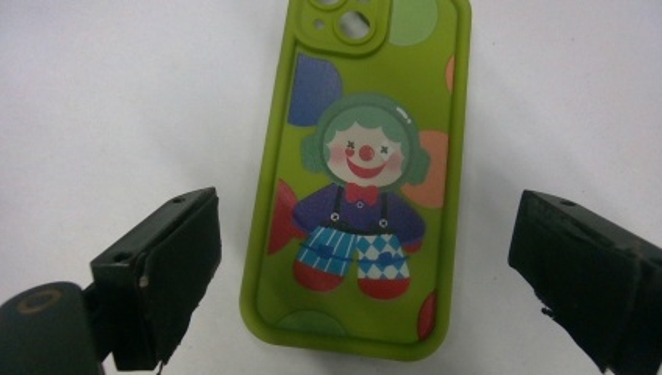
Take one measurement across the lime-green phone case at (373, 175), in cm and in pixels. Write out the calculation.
Real size: about 7.4 cm
Opposite edges: (262, 166), (458, 182)
Size in pixels = sqrt((458 - 262)^2 + (182 - 166)^2) = 197 px
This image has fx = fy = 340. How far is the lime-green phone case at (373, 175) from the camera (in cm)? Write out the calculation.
Depth = focal length * real size / size in pixels = 340 * 7.4 / 197 = 12.8 cm
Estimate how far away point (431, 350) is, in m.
0.12
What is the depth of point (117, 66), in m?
0.14
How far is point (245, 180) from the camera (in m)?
0.14
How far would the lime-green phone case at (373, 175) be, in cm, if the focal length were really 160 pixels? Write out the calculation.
Depth = focal length * real size / size in pixels = 160 * 7.4 / 197 = 6.0 cm
